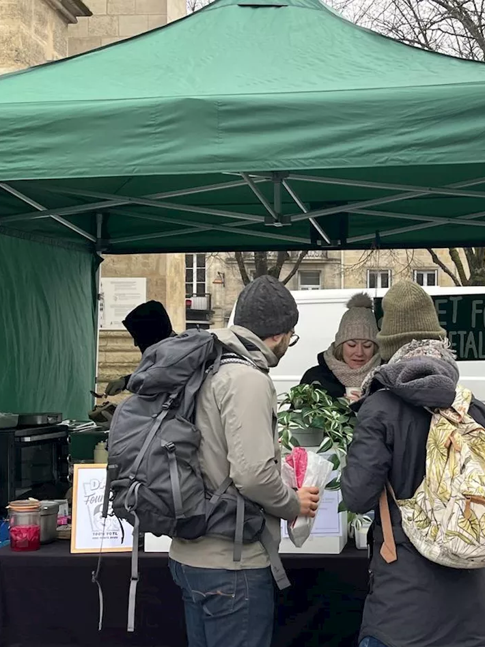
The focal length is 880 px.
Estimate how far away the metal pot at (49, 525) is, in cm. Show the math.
Endpoints: (49, 500), (48, 543)
Physical size ≈ 18.8 cm
Size in pixels = √((49 − 48)² + (543 − 500)²) = 43 px
Distance = focal length × physical size ÷ size in pixels = 880 × 18.8 ÷ 43 = 384.7 cm
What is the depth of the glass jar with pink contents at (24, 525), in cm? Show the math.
Endpoints: (24, 499), (25, 551)
Physical size ≈ 22.1 cm
Size in pixels = √((25 − 24)² + (551 − 499)²) = 52 px
Distance = focal length × physical size ÷ size in pixels = 880 × 22.1 ÷ 52 = 374.0 cm
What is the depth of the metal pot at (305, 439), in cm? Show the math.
Endpoints: (292, 437), (323, 437)
Physical size ≈ 12.6 cm
Size in pixels = 323 − 292 = 31 px
Distance = focal length × physical size ÷ size in pixels = 880 × 12.6 ÷ 31 = 357.7 cm
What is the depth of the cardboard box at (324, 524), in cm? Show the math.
Endpoints: (280, 525), (348, 525)
Physical size ≈ 27.6 cm
Size in pixels = 348 − 280 = 68 px
Distance = focal length × physical size ÷ size in pixels = 880 × 27.6 ÷ 68 = 357.2 cm
